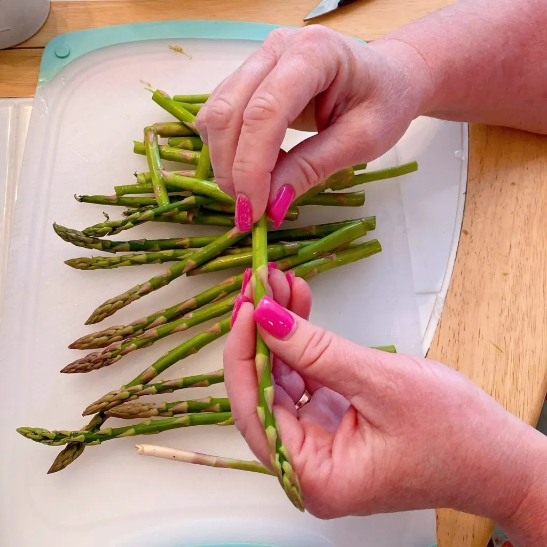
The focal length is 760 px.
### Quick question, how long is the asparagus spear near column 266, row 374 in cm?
about 16.0 cm

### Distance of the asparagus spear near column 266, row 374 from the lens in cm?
about 41.7 cm

